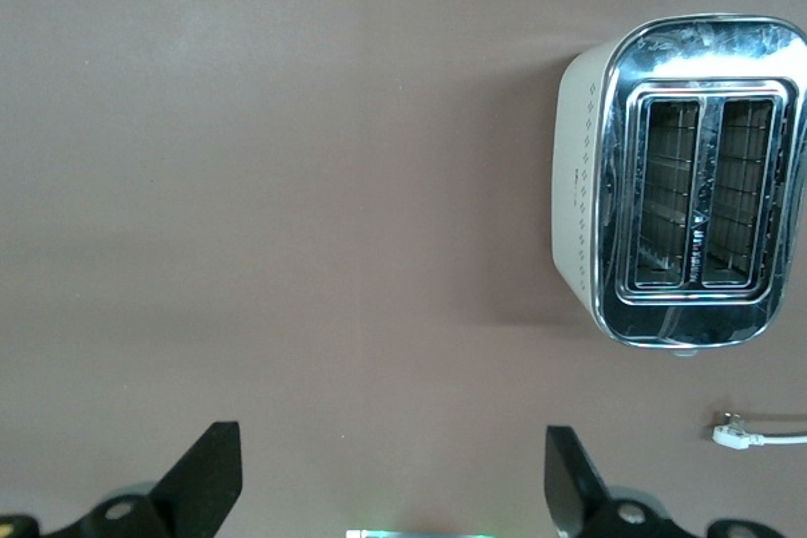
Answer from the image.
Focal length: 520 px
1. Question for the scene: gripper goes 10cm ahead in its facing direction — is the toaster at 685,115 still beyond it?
Yes
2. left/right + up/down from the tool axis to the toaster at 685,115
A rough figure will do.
The end effector points straight at the toaster at 685,115 after shifting 20cm to the right and 13cm up.
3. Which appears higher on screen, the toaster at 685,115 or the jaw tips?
The toaster at 685,115 is higher in the picture.
